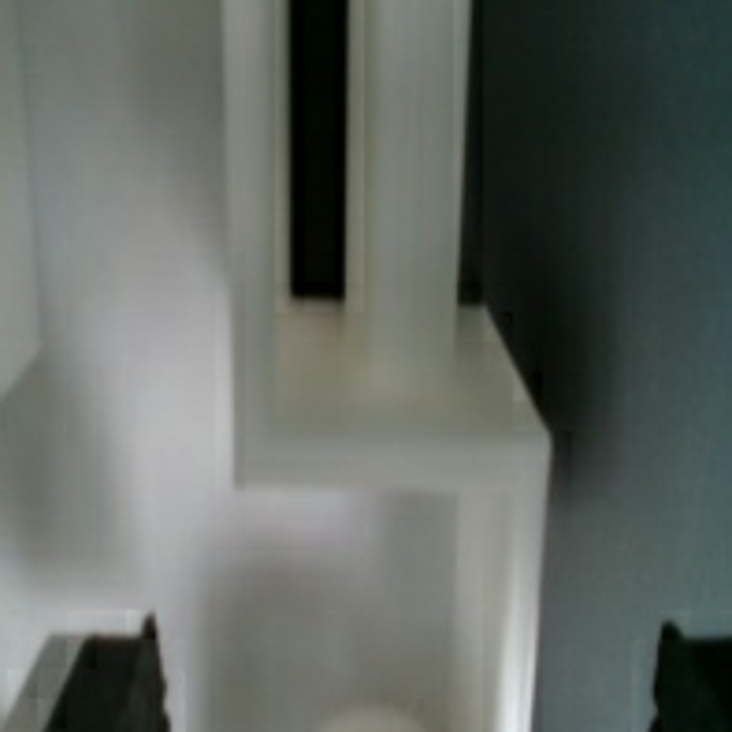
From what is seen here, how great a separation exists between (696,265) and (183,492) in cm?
8.6

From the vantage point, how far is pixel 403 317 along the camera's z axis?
0.075 metres

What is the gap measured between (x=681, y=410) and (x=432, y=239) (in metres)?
0.054

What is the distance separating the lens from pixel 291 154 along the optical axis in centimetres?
8.9

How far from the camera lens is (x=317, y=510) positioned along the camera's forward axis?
0.098 meters

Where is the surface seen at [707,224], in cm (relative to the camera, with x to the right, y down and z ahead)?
(5.5, -1.3, 9.4)

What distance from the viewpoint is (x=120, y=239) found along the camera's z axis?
3.48 inches

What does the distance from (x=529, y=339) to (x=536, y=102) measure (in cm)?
2.1

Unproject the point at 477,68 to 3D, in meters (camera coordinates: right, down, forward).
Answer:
(0.017, -0.025, 0.088)

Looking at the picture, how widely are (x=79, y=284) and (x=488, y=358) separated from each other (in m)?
0.061

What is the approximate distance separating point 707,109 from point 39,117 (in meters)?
0.100

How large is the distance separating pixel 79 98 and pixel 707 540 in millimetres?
111

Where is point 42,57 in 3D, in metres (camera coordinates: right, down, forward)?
(-0.046, -0.025, 0.084)

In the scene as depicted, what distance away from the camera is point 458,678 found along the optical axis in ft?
0.313

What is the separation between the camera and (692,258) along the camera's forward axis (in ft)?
0.311

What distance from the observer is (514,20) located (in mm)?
87

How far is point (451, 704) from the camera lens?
10.1 centimetres

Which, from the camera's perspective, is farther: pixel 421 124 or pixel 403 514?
pixel 403 514

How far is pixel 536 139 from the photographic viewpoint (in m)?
0.090

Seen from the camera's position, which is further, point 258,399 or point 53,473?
point 53,473
